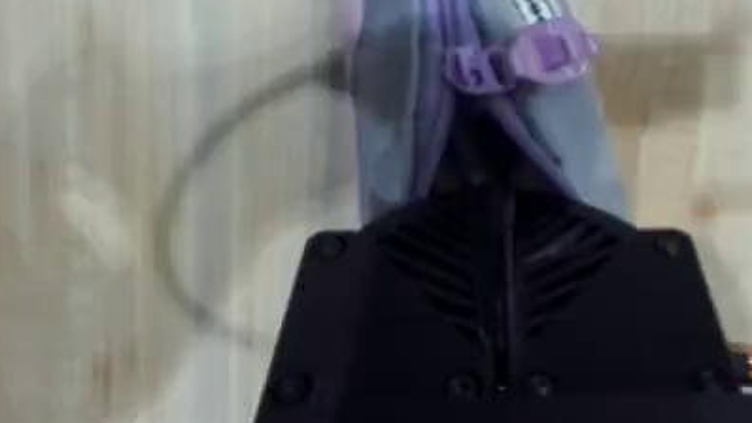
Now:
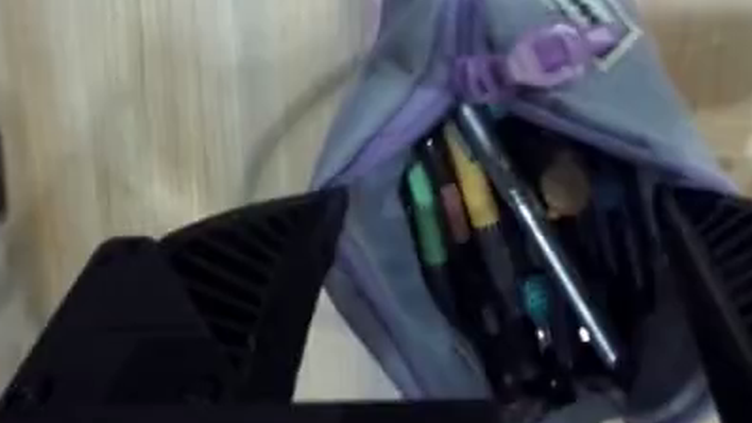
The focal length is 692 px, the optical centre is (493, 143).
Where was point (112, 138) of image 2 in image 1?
[50, 130]
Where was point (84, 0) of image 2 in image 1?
out of view
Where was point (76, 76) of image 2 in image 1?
[16, 63]
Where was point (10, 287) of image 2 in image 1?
out of view
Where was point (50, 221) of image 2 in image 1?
out of view
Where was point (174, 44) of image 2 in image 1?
[126, 36]
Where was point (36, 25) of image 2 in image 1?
out of view
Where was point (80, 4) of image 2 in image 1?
out of view
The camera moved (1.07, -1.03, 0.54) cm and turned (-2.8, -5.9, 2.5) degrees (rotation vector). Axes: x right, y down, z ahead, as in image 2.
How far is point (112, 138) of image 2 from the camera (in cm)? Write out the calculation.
In image 1: (50, 130)
Lens distortion: small
With the camera's turn undone = (50, 130) rotated by (2.8, 5.9, -2.5) degrees = (143, 115)
Shift in x = 143 - 112 = 31 px
Pixels from centre = 143 - 493 = -350 px
Depth = (focal length * move right - pixels from centre * move ahead) / shift = (692 * 1.07 - (-350) * 0.54) / 31 = (740.44 - (-189)) / 31 = 929.44 / 31 = 30.0 cm
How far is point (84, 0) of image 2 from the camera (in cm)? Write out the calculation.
In image 1: out of view, so can't triangulate
Depth ~ 28.7 cm
